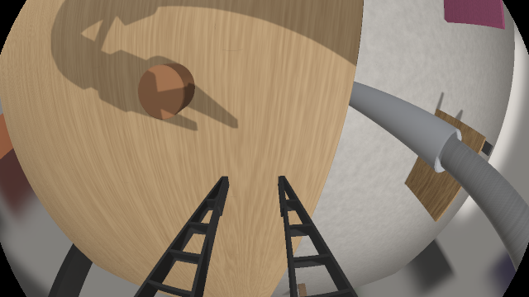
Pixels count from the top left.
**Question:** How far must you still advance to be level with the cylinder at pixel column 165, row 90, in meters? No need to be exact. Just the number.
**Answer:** 0.03

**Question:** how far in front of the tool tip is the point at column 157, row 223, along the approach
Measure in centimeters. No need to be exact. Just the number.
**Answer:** 6

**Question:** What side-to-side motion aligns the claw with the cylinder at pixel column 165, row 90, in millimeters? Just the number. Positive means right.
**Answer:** -75

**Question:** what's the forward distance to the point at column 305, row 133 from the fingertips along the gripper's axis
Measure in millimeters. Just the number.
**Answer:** 63

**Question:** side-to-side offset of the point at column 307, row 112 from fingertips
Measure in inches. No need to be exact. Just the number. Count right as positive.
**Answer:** 2

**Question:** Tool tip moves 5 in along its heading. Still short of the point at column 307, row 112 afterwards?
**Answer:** No

